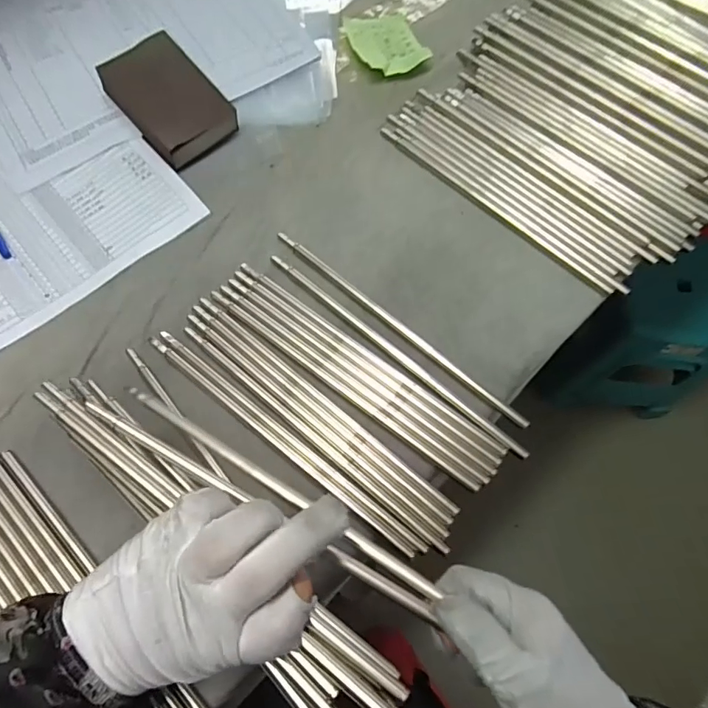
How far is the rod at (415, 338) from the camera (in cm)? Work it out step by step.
Endpoints: (277, 234), (526, 427)
Actual span: about 23.3 cm
Span in the image = sqrt((526 - 277)^2 + (427 - 234)^2) = 315 px
Focal length: about 480 px
Depth = focal length * actual span / span in the image = 480 * 23.3 / 315 = 35.5 cm
